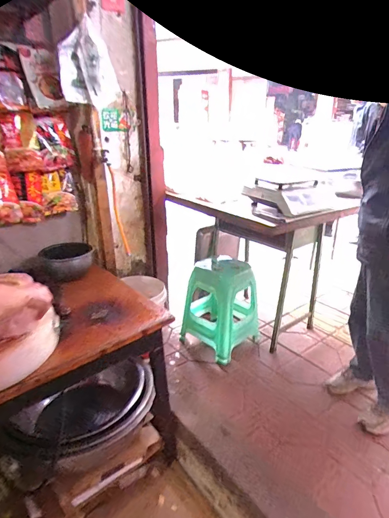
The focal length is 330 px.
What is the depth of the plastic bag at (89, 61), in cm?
138.1
